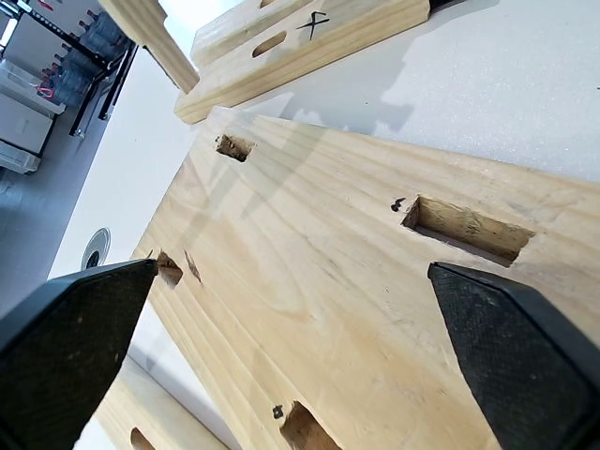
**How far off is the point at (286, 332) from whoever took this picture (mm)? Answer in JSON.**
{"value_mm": 135}

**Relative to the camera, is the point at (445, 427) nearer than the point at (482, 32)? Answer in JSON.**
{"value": true}

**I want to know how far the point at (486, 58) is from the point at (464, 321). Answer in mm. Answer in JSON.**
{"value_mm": 169}

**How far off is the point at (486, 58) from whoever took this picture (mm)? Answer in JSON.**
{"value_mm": 166}

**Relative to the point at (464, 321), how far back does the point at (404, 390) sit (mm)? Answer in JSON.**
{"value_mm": 25}

